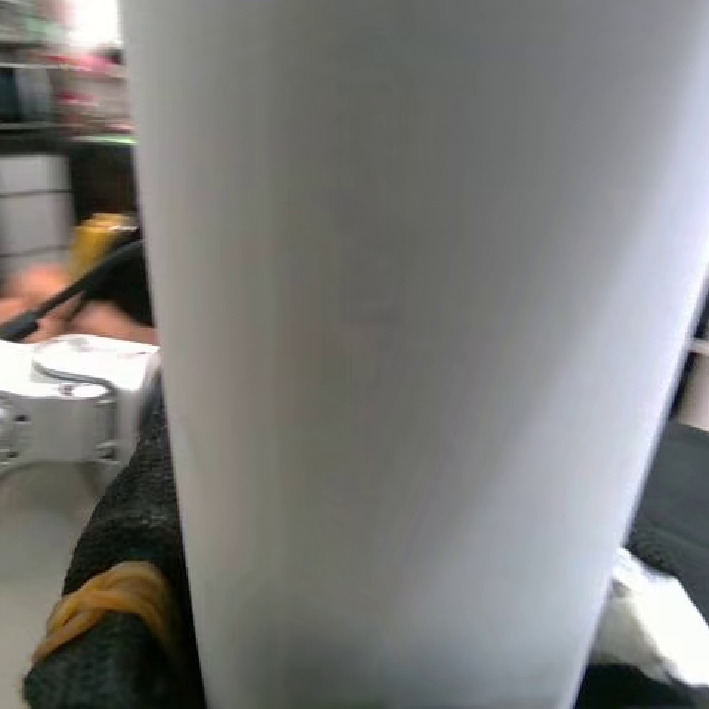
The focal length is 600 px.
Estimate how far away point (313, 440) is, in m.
0.05
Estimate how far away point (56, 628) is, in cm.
6.7
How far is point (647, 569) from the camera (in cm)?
6.6
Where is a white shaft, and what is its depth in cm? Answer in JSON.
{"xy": [432, 214], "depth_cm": 4.3}
